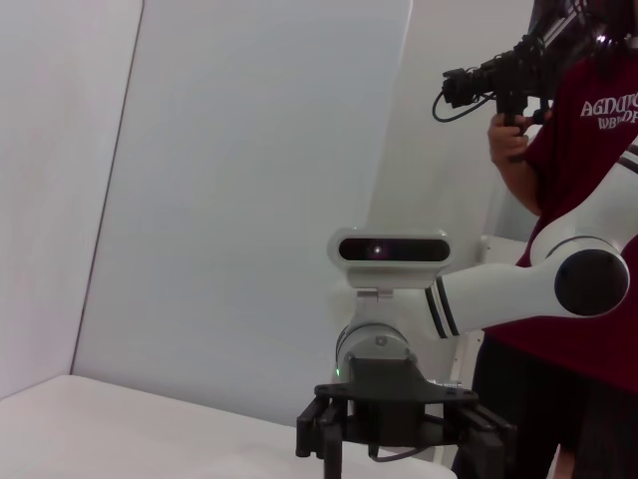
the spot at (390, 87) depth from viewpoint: 0.88 meters
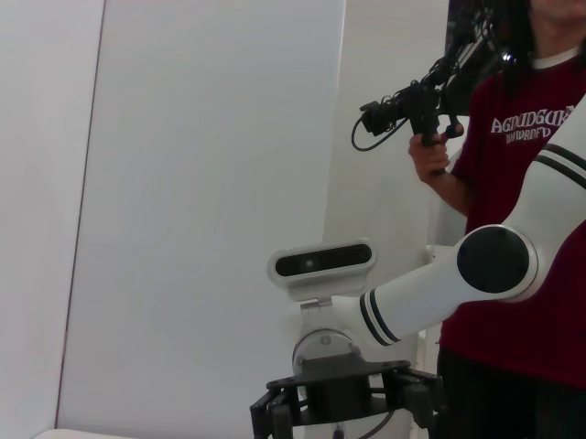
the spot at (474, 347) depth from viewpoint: 1.05 meters
